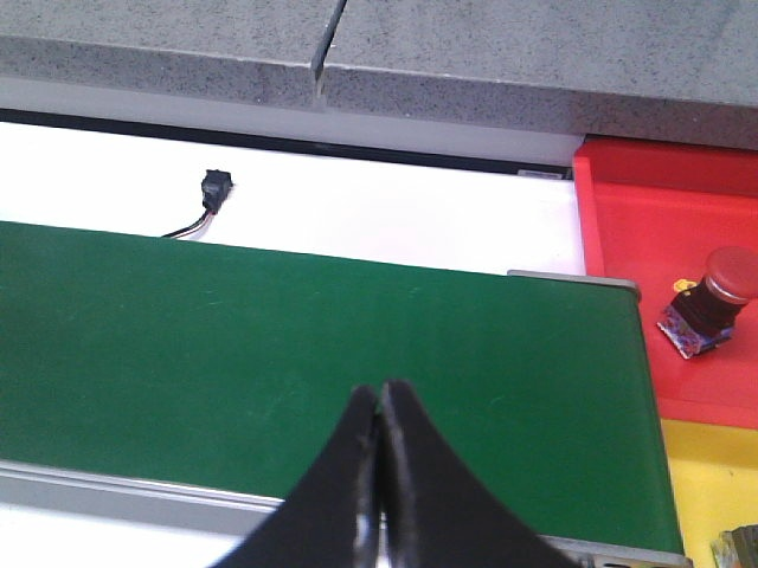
in-plane offset from the gripper's centerline to the yellow tray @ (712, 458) (centimeters) ... 19.5 right, 15.6 down
the red button distance along gripper axis (centimeters) ... 23.4
forward reach from the fingertips to the yellow tray (centimeters) ... 19.1
sideways move to the red button (centimeters) ... 20.9 right
